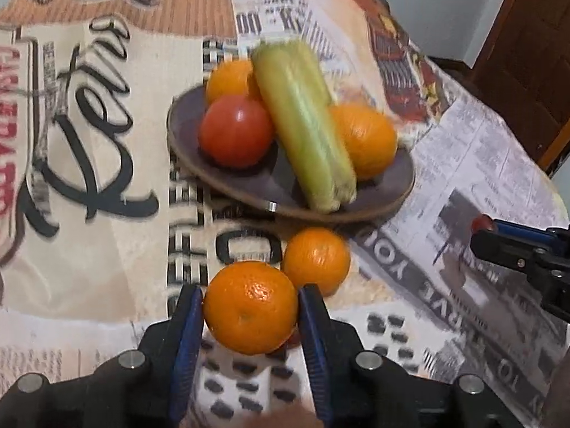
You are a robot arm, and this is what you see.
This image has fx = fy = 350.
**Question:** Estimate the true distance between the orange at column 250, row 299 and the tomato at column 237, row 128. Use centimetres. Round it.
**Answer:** 12 cm

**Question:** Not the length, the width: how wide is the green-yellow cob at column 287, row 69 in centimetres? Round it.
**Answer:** 3 cm

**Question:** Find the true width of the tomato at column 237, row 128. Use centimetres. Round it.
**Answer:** 4 cm

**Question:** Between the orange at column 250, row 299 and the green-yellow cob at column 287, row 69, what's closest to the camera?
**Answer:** the orange

